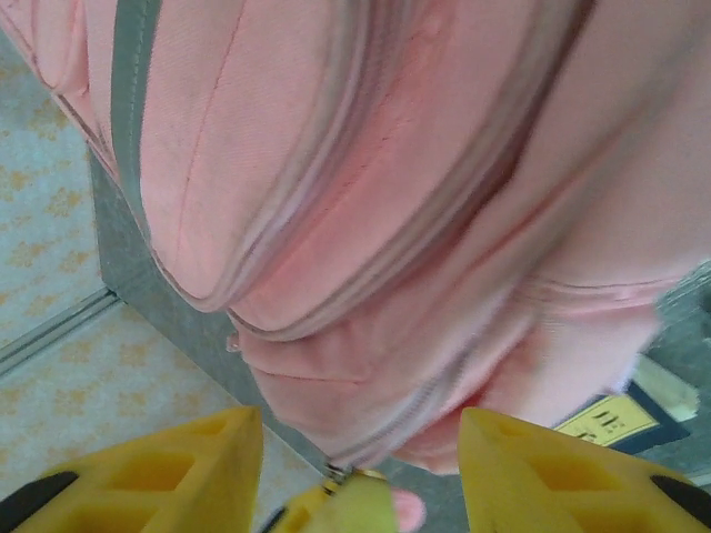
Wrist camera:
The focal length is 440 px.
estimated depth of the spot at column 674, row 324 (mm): 285
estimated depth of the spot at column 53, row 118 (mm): 504
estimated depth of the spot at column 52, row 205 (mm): 592
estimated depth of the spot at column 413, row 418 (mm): 128
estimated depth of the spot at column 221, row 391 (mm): 838
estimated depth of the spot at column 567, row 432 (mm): 351
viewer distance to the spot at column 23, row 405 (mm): 702
